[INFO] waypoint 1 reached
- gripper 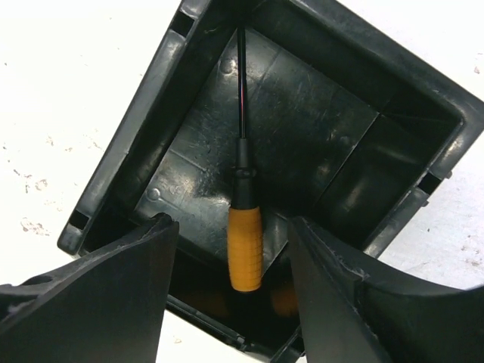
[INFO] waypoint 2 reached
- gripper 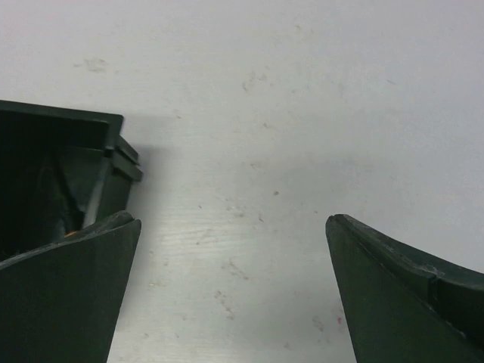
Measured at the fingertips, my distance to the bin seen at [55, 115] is 20.5 cm.
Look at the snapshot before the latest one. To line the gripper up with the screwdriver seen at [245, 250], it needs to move 0.8 cm to the right.
